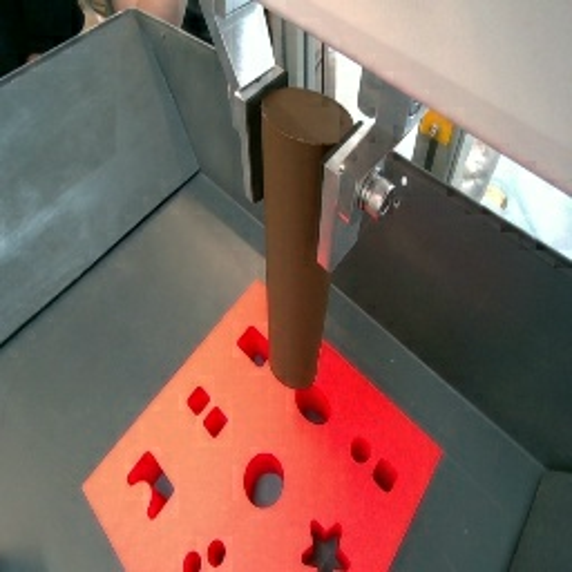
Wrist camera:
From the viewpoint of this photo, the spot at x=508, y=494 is 32.6 centimetres away.
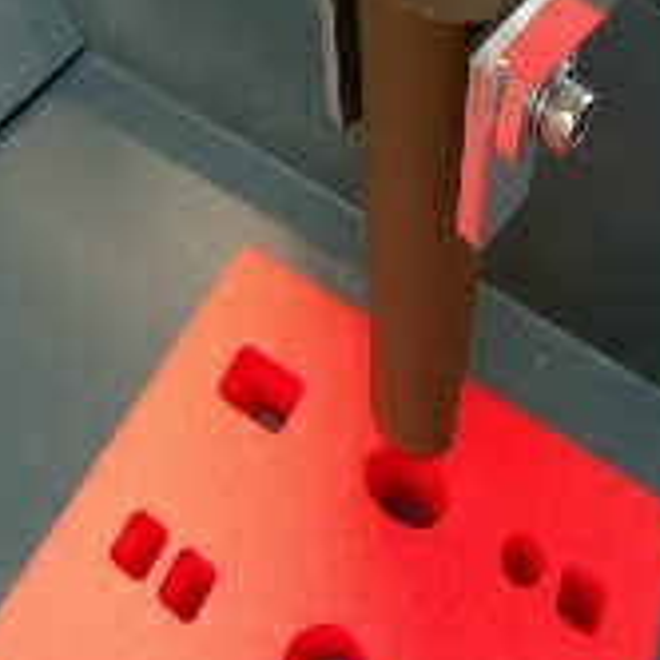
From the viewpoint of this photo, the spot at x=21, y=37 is 44.8 centimetres away.
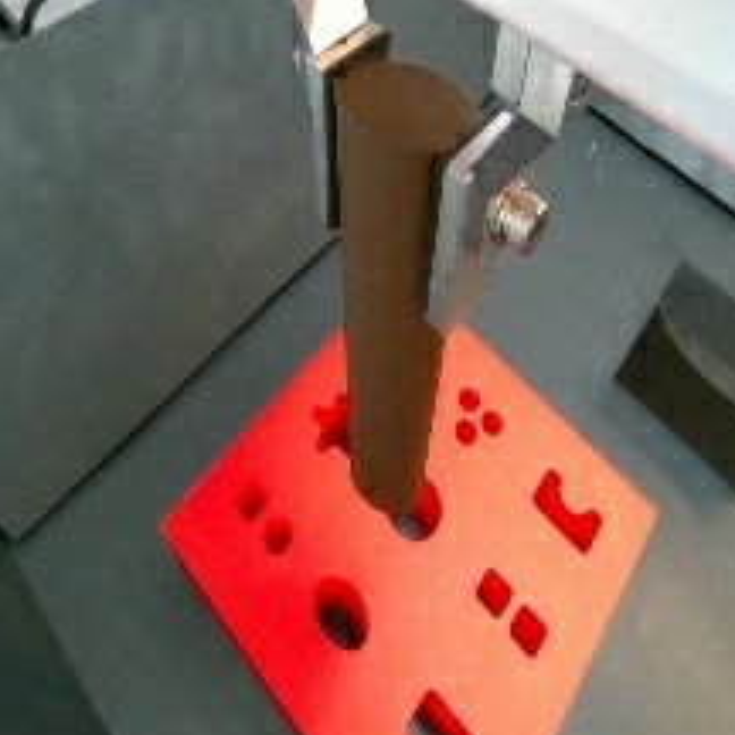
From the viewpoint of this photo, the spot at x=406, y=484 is 22.3 centimetres away.
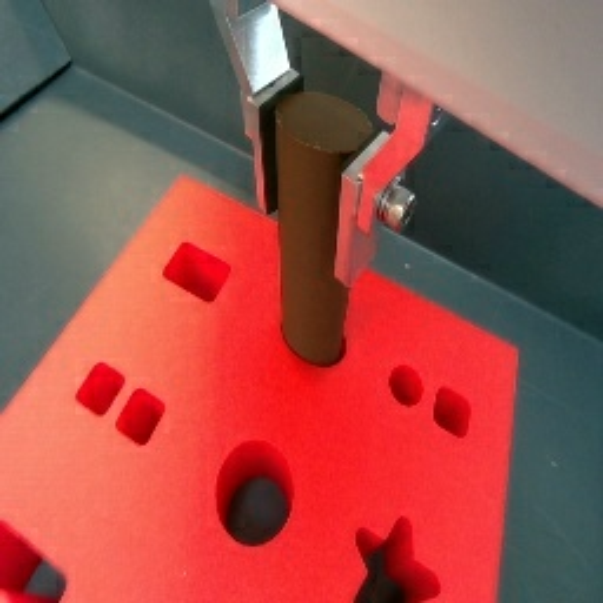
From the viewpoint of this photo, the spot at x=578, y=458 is 22.8 centimetres away.
